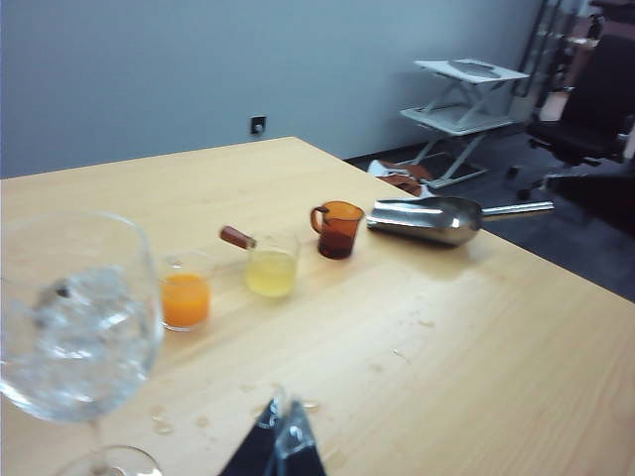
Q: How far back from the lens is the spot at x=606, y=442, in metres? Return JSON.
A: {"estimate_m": 0.402}
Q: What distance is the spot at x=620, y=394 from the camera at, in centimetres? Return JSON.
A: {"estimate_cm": 45.9}
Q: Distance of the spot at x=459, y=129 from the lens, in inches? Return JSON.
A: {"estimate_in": 114.7}
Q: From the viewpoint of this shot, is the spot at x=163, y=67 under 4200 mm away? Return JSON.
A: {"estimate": true}
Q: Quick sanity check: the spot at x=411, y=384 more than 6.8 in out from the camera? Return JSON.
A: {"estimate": true}
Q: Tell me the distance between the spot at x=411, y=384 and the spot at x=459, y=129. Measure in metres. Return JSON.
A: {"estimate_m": 2.738}
